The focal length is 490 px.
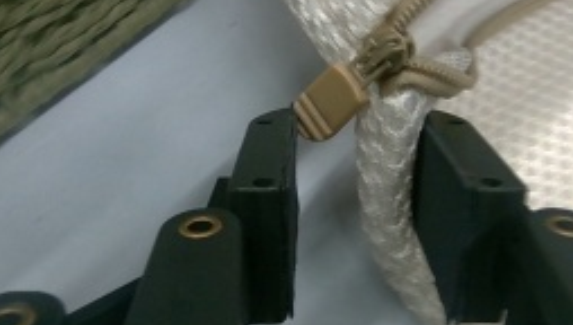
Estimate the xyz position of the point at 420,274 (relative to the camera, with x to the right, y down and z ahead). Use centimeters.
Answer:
(2.6, 2.2, 9.3)

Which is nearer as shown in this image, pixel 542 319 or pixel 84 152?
pixel 542 319

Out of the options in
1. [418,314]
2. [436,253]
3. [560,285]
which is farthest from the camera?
[418,314]

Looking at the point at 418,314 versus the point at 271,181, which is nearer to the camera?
the point at 271,181

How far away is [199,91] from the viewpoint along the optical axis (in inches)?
5.06

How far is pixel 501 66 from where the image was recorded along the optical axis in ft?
0.372

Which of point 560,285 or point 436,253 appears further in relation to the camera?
point 436,253

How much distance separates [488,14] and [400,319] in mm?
76

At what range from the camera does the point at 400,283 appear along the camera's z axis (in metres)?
0.100

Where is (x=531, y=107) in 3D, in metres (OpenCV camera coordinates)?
(0.057, -0.013, 0.109)

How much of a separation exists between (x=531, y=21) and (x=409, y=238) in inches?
2.70

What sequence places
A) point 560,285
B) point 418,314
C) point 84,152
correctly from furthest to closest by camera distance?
point 84,152 > point 418,314 > point 560,285

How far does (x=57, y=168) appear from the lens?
4.79 inches

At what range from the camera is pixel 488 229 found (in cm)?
6.9

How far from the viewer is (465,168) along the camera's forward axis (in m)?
0.073

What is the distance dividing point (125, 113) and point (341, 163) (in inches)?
2.20

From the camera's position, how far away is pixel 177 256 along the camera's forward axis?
0.205ft

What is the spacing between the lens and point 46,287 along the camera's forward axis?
110 millimetres

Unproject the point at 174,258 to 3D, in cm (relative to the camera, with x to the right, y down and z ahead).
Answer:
(-1.4, 1.2, 6.2)

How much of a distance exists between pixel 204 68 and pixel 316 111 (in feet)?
0.163

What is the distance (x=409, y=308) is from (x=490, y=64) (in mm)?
60

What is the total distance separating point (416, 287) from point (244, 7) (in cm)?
8.8

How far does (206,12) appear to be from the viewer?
0.138 meters
